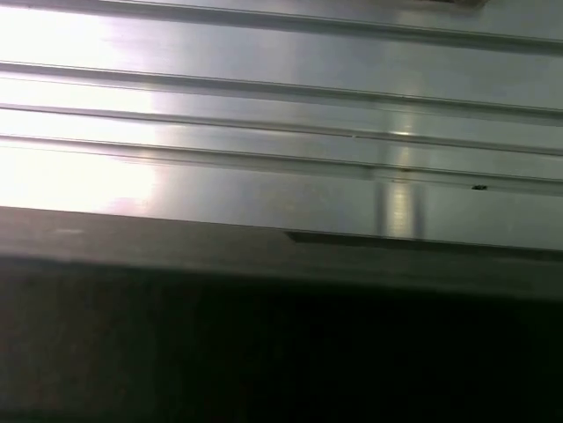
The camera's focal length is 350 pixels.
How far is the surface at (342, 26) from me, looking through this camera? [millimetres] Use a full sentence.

From the viewpoint of this photo, the surface at (342, 26) is 194mm away.

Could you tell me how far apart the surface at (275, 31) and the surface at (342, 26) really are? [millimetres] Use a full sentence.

The direct distance between the surface at (275, 31) and the surface at (342, 26) works out to 37mm.

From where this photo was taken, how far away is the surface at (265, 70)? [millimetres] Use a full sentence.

The depth of the surface at (265, 70) is 193mm.

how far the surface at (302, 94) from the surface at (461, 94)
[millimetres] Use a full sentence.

The surface at (302, 94) and the surface at (461, 94) sit about 90mm from each other.

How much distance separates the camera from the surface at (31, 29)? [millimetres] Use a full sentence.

In this image, the depth of the surface at (31, 29) is roughly 191mm.

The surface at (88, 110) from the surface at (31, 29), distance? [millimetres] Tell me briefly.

Straight-line distance, the surface at (88, 110) to the surface at (31, 29): 54mm.

